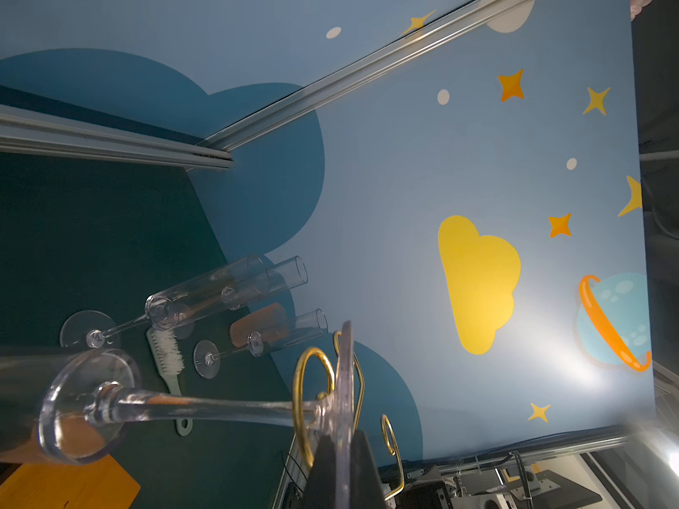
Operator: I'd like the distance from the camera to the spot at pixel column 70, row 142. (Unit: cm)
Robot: 33.9 centimeters
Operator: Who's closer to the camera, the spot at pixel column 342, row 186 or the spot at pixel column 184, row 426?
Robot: The spot at pixel column 184, row 426
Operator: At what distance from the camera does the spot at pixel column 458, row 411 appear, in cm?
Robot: 80.3 centimeters
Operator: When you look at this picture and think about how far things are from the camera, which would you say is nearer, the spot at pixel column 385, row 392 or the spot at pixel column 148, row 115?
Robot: The spot at pixel column 148, row 115
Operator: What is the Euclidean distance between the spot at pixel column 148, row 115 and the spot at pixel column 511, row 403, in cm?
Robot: 103.6 centimeters
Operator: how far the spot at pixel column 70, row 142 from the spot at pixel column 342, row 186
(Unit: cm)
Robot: 47.8 centimeters
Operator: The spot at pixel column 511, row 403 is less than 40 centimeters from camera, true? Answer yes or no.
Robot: No
